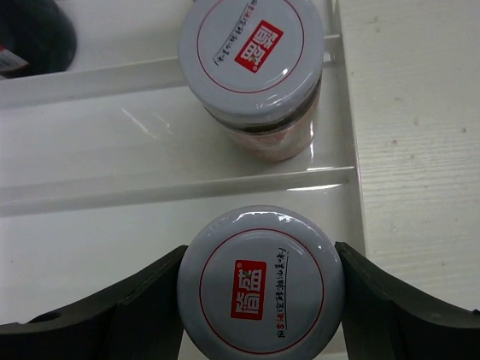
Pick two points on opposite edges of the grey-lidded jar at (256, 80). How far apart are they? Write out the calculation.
Real size ~ 5.5 cm
Edge pixels: (186, 80), (319, 80)
Apparent size = 319 - 186 = 133 px
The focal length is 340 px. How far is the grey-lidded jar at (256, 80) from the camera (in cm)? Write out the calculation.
Depth = focal length * real size / apparent size = 340 * 5.5 / 133 = 14.1 cm
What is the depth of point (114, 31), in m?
0.246
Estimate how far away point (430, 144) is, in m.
0.221
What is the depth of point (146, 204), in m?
0.235
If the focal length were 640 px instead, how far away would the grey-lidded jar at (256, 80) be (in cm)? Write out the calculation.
Depth = focal length * real size / apparent size = 640 * 5.5 / 133 = 26.5 cm
